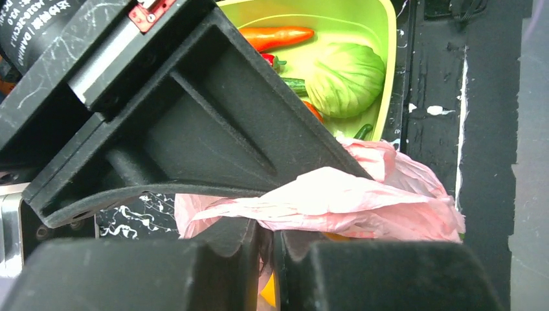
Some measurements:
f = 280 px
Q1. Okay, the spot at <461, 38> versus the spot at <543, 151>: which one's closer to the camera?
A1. the spot at <543, 151>

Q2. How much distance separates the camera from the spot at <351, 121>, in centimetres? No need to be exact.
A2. about 40 cm

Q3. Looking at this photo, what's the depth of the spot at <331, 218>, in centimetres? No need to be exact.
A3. about 10 cm

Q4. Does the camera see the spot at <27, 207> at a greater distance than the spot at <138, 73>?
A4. yes

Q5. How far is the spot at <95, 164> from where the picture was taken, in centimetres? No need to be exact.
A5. about 10 cm

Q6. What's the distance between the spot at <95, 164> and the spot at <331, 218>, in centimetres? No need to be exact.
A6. about 9 cm

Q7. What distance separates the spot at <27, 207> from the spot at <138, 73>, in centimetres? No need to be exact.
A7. about 10 cm

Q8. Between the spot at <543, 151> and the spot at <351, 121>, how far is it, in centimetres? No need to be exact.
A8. about 21 cm

